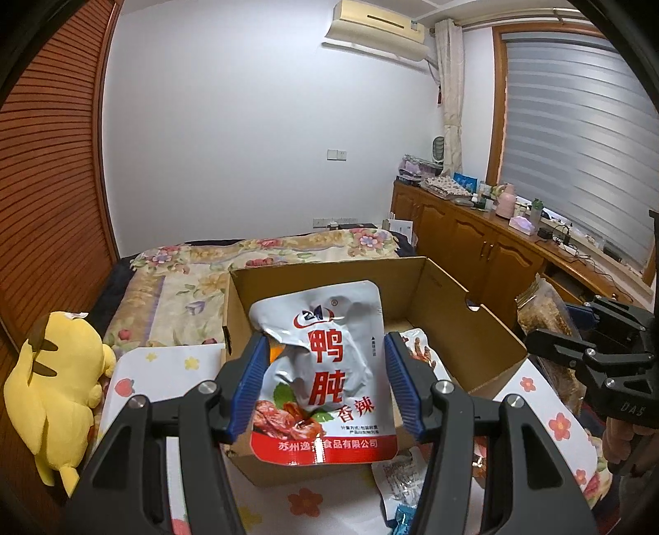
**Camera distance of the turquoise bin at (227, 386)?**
Turquoise bin not found

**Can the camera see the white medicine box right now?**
No

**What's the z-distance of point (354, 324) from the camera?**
Approx. 0.12 m

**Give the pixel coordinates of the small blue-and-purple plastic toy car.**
Not in this picture

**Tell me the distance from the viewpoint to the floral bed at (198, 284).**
Approx. 0.94 m

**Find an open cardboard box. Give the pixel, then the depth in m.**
(453, 296), 0.33 m

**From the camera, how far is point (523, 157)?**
Approx. 1.28 m

